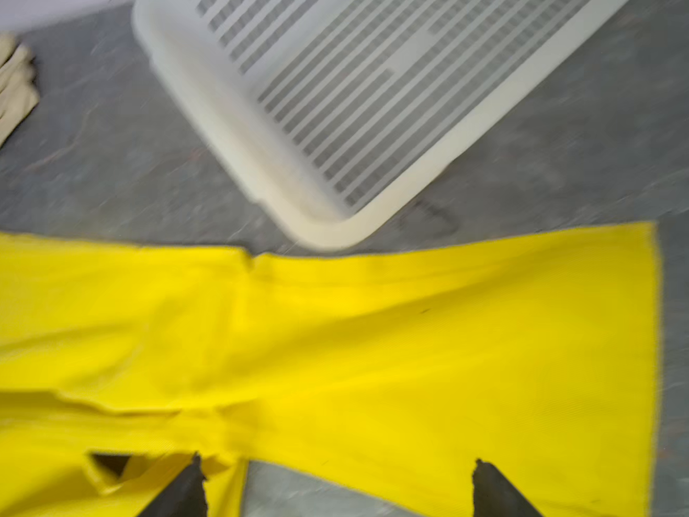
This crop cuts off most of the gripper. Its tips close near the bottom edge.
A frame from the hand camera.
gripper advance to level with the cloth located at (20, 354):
21.7 centimeters.
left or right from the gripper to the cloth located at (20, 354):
Left.
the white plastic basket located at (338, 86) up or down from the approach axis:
Up.
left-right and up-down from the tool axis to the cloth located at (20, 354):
Left: 31.0 centimeters / down: 12.1 centimeters.
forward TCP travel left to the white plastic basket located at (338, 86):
30.6 centimeters.
